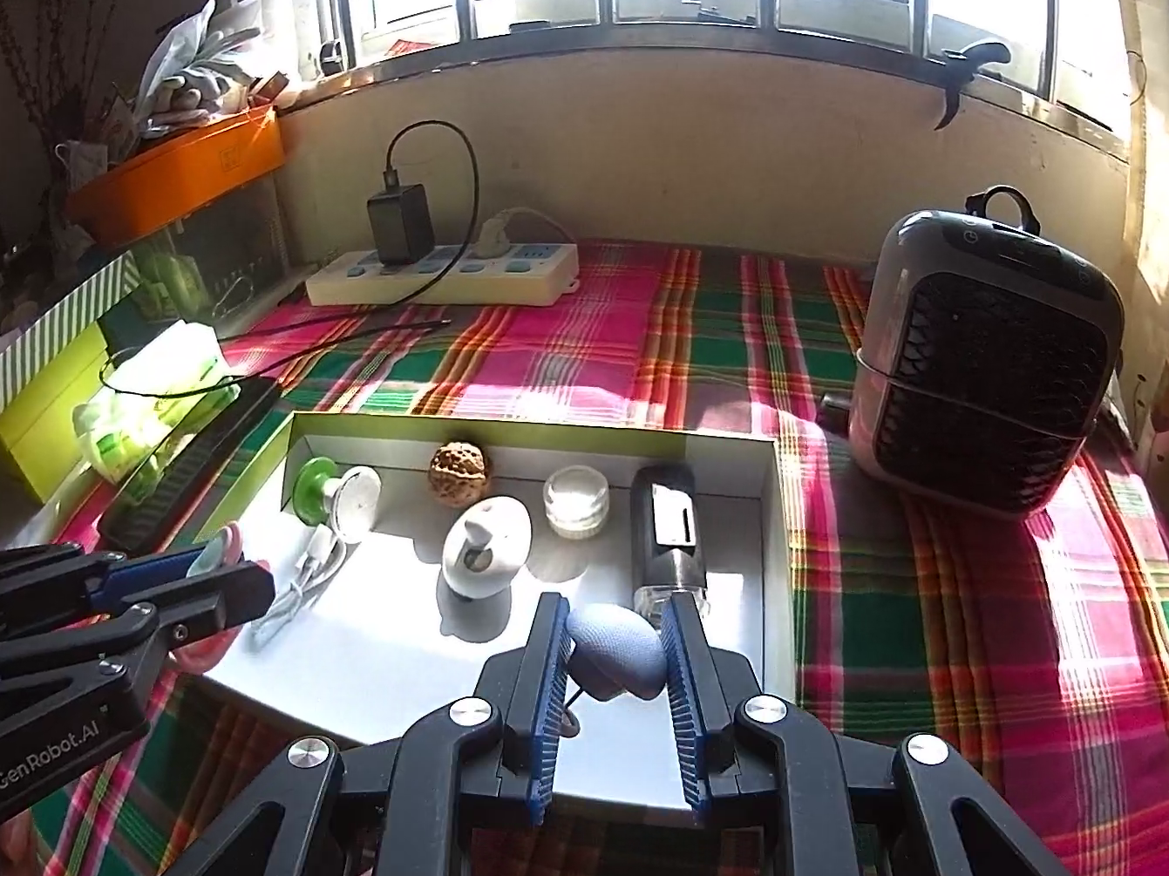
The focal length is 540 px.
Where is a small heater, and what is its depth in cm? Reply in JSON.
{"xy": [994, 335], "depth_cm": 16.2}
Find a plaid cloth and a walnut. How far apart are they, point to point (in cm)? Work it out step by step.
Plaid cloth: pixel (1051, 641), depth: about 16.6 cm
Walnut: pixel (461, 476), depth: about 22.0 cm
Offset in the image plane: about 26.6 cm
Depth offset = 22.0 - 16.6 = 5.4 cm
Distance = sqrt(offset in the image plane^2 + depth offset^2) = sqrt(26.6^2 + 5.4^2) = 27.1 cm
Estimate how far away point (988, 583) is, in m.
0.193
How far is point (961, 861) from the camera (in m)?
0.041
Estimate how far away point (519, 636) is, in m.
0.192
